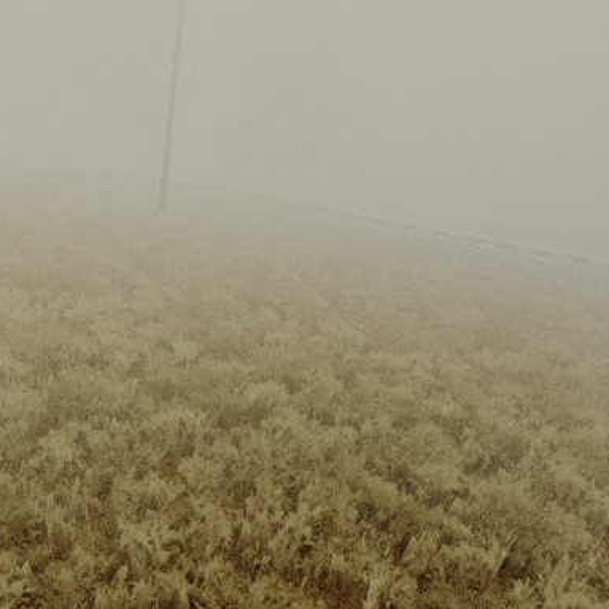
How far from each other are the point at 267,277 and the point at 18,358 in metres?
8.12

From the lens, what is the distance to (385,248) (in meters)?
25.3

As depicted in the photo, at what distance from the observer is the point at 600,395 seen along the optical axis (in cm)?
973

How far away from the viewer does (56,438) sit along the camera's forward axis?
4.59 m

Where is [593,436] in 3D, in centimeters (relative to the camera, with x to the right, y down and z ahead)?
(390, 184, 744)

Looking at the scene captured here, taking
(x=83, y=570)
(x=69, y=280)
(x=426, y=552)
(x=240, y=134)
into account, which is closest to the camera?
(x=83, y=570)

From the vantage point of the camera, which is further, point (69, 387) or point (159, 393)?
point (159, 393)

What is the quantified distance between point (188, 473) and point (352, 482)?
172cm

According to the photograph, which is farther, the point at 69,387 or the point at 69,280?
the point at 69,280

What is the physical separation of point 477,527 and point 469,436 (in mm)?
2297

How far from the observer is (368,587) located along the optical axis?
146 inches

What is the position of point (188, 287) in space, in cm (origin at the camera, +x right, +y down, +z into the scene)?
(-272, -38, 1152)

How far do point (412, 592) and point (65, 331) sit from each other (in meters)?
5.51

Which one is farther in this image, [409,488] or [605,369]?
[605,369]

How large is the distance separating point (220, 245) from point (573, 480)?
14.2 metres

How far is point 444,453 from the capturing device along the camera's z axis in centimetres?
648

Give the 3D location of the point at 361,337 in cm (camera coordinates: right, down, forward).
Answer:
(103, 67, 994)

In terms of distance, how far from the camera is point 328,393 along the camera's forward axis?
23.6ft

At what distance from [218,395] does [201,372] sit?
0.41m

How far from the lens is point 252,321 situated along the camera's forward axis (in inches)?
387

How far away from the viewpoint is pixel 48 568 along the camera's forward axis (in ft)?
11.2

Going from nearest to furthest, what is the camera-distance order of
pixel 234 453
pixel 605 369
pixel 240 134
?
pixel 234 453 < pixel 605 369 < pixel 240 134
